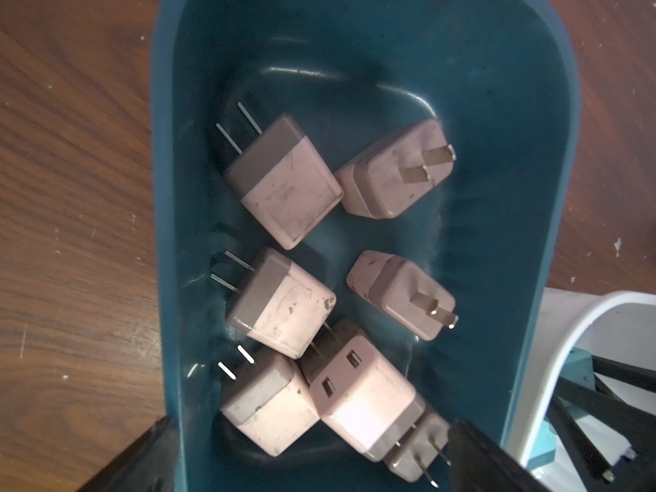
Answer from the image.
**Question:** What's farther from the viewpoint: pixel 311,291 or pixel 122,460?
**Answer:** pixel 311,291

**Question:** Distance between pixel 311,291 and pixel 45,189 please
I need it in centimeters. Round it.
**Answer:** 13 centimeters

**Question:** Pixel 313,31 to pixel 381,210, how far in centimeters? Round it.
**Answer:** 8 centimeters

**Question:** How much distance separates the camera from pixel 565,43 in centimeters? Round it.
**Answer:** 11 centimeters

**Question:** Can you tell how far pixel 381,210 is from the camera in centimeters? Round it.
**Answer:** 12 centimeters

**Question:** Depth of pixel 368,397 from the viewer in centimeters? Round it.
**Answer:** 13 centimeters

